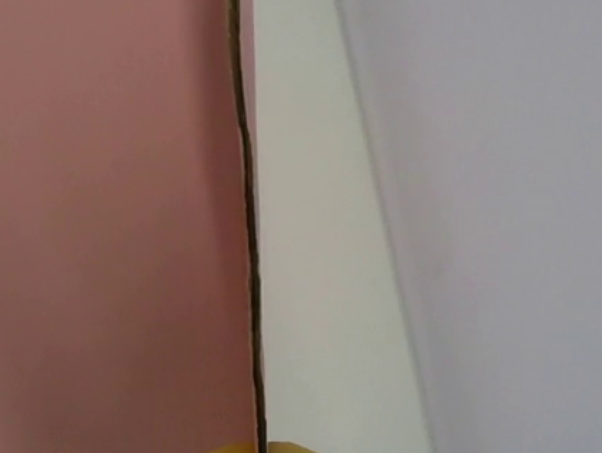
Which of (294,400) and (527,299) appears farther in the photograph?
(527,299)

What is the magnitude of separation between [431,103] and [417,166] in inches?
2.13

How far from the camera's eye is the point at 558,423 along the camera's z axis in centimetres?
49.4

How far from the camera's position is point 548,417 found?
0.497 metres

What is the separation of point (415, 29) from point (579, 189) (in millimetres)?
176

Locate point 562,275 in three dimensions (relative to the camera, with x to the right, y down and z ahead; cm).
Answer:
(20.6, 3.9, 45.8)

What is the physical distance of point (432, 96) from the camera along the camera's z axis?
470 millimetres

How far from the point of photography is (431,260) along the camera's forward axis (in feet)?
1.683

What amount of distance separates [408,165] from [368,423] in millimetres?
220

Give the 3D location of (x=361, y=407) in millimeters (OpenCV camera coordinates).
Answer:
(46, 140, 430)

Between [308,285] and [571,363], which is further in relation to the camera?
[571,363]

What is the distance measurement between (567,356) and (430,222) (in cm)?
15.6

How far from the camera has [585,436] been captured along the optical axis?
1.593 feet

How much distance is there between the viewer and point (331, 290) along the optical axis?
40.8 cm

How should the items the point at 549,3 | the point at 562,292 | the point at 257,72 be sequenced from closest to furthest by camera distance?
the point at 257,72
the point at 549,3
the point at 562,292

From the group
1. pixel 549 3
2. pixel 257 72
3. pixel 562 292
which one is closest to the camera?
pixel 257 72

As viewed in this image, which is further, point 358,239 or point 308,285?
point 358,239

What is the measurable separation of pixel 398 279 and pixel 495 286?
8.2 centimetres

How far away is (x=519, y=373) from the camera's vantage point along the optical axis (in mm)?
499

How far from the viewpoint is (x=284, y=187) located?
0.370 meters

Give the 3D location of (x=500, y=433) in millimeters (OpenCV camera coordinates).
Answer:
(184, 193, 525)

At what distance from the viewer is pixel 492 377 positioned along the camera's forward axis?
1.685 feet

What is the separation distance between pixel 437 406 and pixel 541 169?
0.249m
